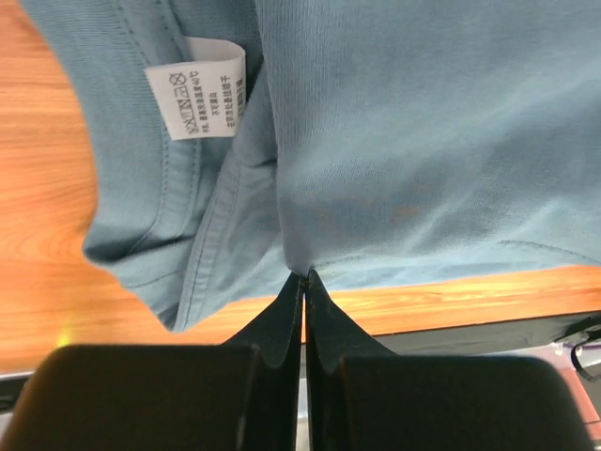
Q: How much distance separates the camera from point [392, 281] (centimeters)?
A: 20.0 centimetres
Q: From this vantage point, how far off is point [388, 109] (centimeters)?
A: 8.7 centimetres
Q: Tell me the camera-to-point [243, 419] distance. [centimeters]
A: 3.1 centimetres
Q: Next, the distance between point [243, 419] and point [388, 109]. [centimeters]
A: 7.5 centimetres
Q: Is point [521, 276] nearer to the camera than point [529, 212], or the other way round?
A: point [529, 212]
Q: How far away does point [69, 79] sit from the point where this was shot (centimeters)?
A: 8.2 centimetres
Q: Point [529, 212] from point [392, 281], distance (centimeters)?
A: 8.2 centimetres
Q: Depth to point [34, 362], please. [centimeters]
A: 25.1 centimetres
